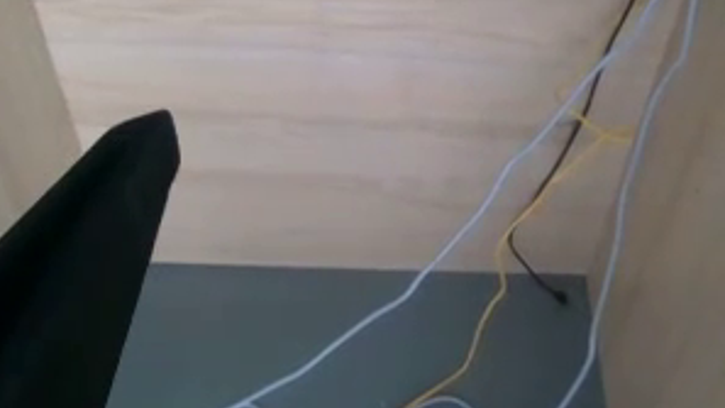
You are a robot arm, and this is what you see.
what depth is the spot at pixel (574,157) at
(Unit: metres) No need to be exact. Leave out the unit. Answer: 1.07
How far does the camera sit from the spot at pixel (216,42)? (Unit: metres) No need to be exact. Leave out the unit. Answer: 0.97
Of the two, the spot at pixel (674,69) and the spot at pixel (299,172), which is closest to the camera? Answer: spot at pixel (674,69)
So how much further back is the spot at pixel (579,211) than the spot at pixel (111,45), then? (Unit: metres) No need to be exact. Leave out the unit. Answer: 0.17
Estimate how far from the lens the spot at pixel (521,54) is. (Unit: metres) No need to be exact. Leave out the unit. Answer: 0.96
